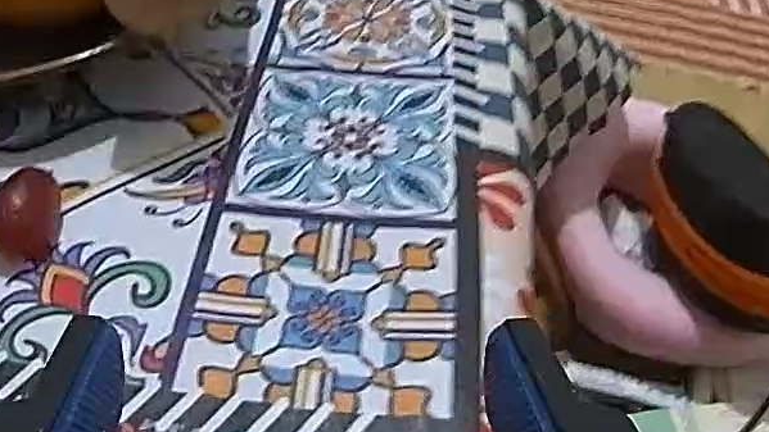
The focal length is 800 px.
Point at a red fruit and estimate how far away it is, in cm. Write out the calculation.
Position in the image: (25, 212)
Endpoints: (21, 169), (21, 259)
Apparent span = 259 - 169 = 90 px
Actual span: about 2.5 cm
Distance = focal length * actual span / apparent span = 800 * 2.5 / 90 = 22.2 cm
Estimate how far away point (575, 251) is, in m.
0.400
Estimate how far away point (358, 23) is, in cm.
29.4
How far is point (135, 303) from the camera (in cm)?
19.7
